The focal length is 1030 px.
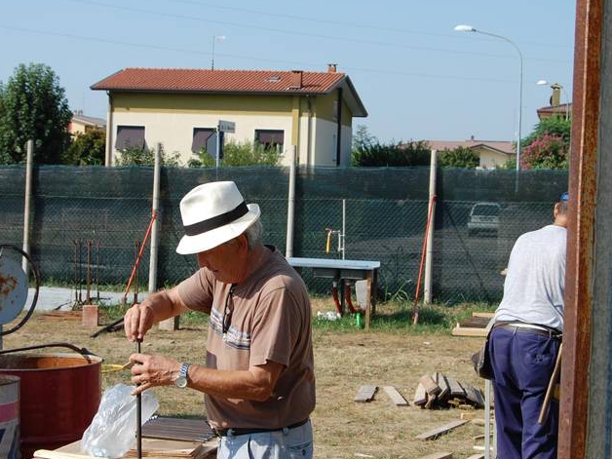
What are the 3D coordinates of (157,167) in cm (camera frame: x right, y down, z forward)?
(-240, -101, 1655)

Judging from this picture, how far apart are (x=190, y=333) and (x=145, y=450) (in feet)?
31.2

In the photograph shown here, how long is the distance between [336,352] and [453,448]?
14.5 feet

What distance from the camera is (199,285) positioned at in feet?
14.1

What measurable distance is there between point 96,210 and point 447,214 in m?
5.80

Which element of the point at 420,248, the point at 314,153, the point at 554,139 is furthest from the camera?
the point at 314,153

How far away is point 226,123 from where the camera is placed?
69.3ft

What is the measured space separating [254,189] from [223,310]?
487 inches

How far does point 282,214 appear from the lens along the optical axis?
16151 mm

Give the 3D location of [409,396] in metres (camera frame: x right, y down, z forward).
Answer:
(1.03, 1.65, 10.22)

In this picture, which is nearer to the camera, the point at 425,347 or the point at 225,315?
the point at 225,315

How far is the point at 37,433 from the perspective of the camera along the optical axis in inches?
189

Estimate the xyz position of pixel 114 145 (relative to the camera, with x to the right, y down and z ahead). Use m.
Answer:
(-8.49, -3.72, 45.43)

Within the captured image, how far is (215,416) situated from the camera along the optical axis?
3898mm

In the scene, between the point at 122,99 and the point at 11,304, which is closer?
the point at 11,304

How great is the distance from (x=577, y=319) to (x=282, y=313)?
4.26ft

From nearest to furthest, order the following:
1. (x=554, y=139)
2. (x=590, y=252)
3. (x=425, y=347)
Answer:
(x=590, y=252) → (x=425, y=347) → (x=554, y=139)

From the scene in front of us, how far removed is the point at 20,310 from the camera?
23.6ft

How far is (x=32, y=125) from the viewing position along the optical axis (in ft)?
129

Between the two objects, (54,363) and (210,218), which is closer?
(210,218)

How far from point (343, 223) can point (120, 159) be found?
2613 centimetres

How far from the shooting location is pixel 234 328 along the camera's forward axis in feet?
12.7

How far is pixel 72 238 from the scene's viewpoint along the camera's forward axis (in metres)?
17.0
